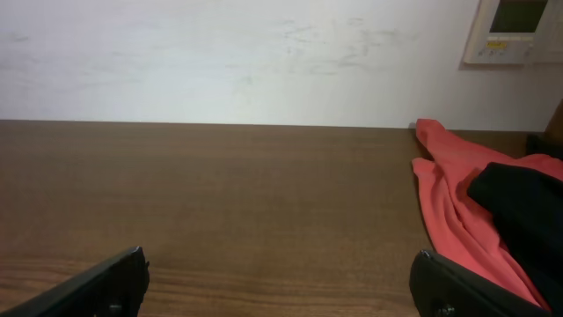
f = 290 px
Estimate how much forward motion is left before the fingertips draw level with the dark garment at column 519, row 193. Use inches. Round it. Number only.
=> 9
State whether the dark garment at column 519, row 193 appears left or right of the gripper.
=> right
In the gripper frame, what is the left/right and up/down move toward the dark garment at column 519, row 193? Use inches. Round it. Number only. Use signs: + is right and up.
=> 11, -4
